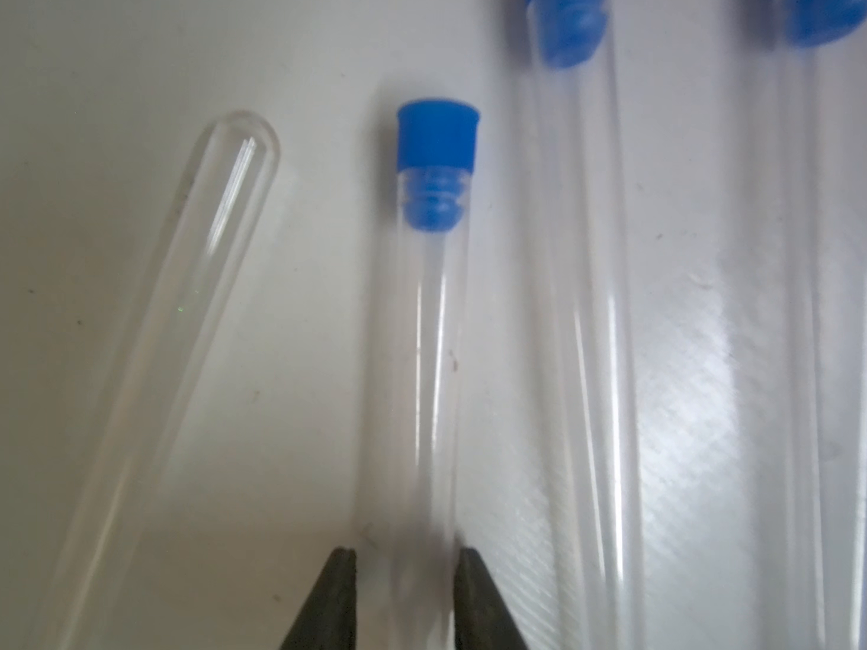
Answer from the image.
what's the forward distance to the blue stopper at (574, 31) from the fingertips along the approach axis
Something like 3.1 cm.
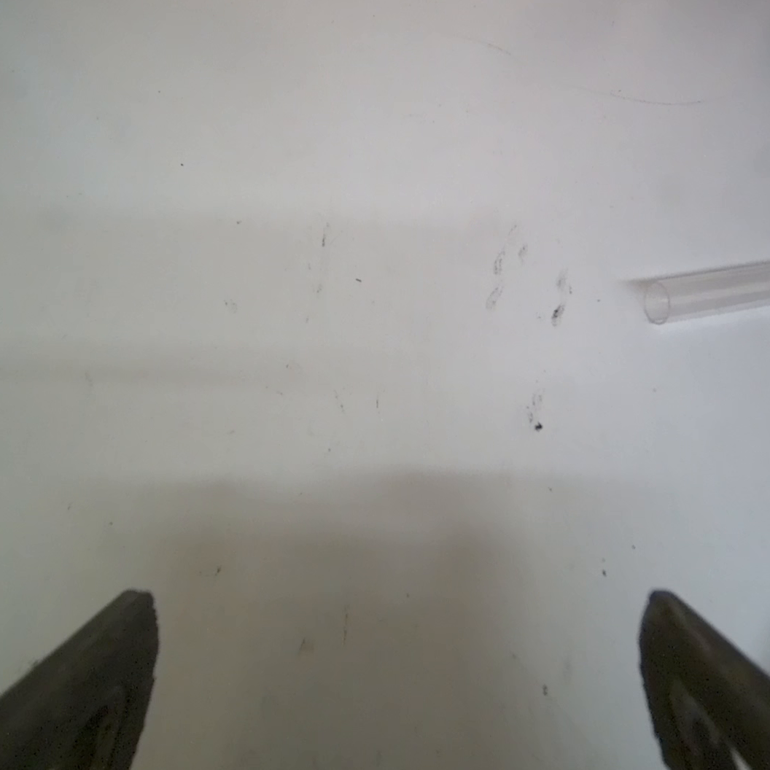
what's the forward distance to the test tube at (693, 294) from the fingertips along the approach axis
Something like 11.5 cm.
